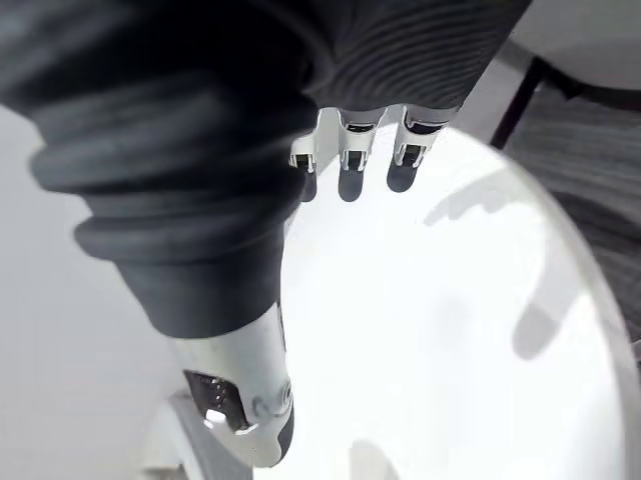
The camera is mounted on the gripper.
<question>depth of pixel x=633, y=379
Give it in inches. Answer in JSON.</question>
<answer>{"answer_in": 4.5}</answer>
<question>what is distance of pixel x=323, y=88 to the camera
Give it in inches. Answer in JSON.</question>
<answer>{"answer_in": 2.7}</answer>
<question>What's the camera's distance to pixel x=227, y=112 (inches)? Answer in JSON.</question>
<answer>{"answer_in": 1.6}</answer>
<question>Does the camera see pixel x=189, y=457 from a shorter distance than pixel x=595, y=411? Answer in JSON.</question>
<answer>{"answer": false}</answer>
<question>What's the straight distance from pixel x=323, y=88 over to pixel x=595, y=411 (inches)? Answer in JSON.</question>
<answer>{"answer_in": 6.3}</answer>
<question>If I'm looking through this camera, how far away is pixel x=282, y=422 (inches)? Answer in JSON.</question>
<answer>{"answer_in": 2.9}</answer>
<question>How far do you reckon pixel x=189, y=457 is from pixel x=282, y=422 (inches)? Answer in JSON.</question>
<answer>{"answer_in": 29.7}</answer>
